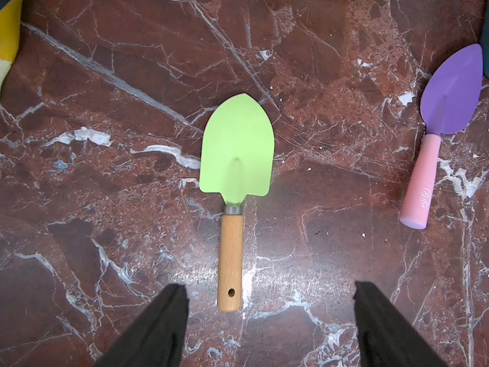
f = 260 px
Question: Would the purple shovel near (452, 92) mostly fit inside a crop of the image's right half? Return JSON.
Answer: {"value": "yes"}

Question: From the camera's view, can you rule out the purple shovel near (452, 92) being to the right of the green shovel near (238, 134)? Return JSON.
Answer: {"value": "no"}

